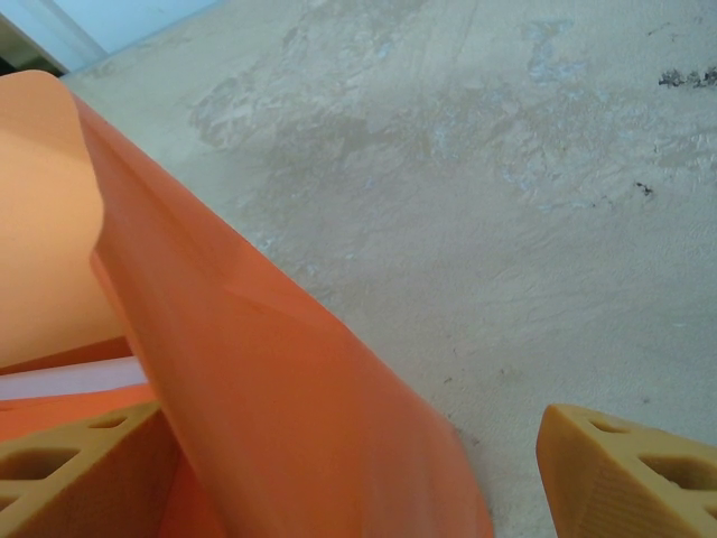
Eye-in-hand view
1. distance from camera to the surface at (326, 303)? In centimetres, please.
27 cm
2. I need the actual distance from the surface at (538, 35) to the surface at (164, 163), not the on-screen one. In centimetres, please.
30 cm
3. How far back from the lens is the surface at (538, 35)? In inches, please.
11 in
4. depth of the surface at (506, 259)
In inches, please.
9 in
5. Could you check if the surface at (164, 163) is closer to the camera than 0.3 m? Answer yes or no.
no
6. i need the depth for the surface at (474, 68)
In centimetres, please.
30 cm
